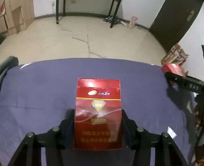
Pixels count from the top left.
In camera coordinates, the dark red Diamond cigarette pack at (x=97, y=114) has a depth of 96 millimetres.
The dark red Diamond cigarette pack at (x=97, y=114) and the purple cloth-covered table at (x=39, y=94) sit about 99 millimetres from each other.
In this image, the depth of the purple cloth-covered table at (x=39, y=94) is roughly 118 millimetres.
Comparing the spot at (x=118, y=129) and the spot at (x=143, y=25), the more distant object is the spot at (x=143, y=25).
Going straight from the spot at (x=55, y=120) to the spot at (x=50, y=44) covers 998 millimetres.
The spot at (x=50, y=44) has a depth from the camera of 822 millimetres.
Of the spot at (x=65, y=94) and the spot at (x=95, y=91), the more remote from the camera is the spot at (x=65, y=94).
The z-distance from the camera to the spot at (x=94, y=110) is 97 millimetres.
